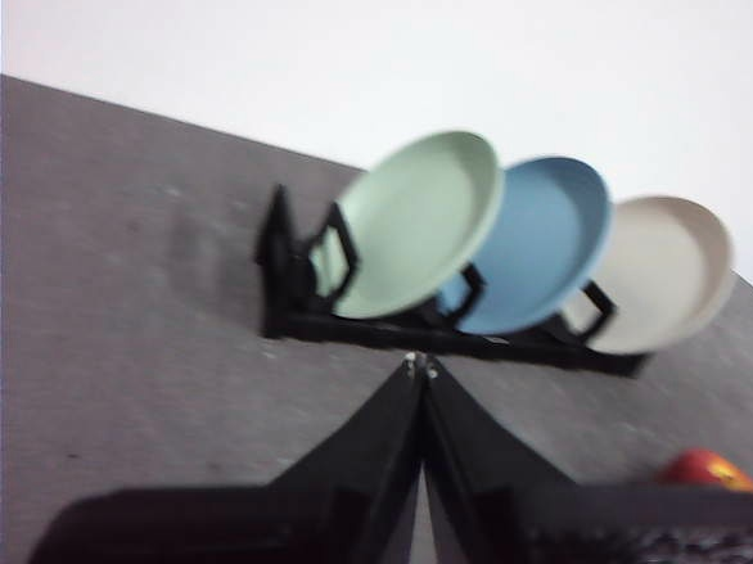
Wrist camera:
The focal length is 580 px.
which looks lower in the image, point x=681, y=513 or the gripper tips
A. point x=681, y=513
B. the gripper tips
A
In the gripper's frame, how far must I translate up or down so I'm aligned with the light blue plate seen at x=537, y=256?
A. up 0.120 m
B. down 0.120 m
B
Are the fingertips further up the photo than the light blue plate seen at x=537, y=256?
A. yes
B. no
B
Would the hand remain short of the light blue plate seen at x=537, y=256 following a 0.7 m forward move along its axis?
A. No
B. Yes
A
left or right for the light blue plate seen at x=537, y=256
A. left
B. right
B
